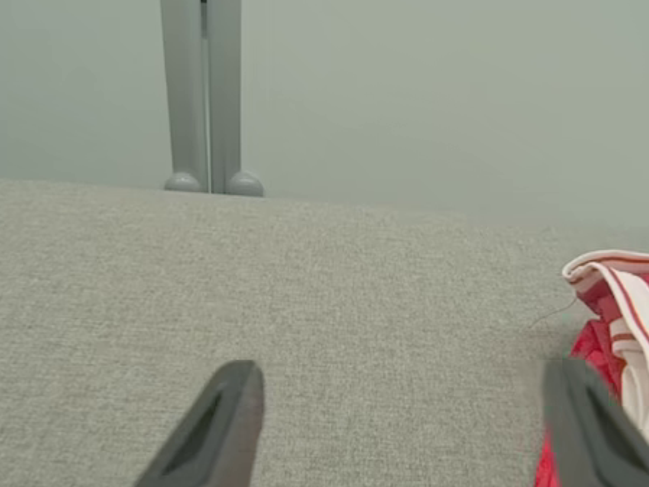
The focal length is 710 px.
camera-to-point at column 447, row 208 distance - 76 cm
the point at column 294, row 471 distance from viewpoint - 23 cm
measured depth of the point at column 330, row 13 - 67 cm
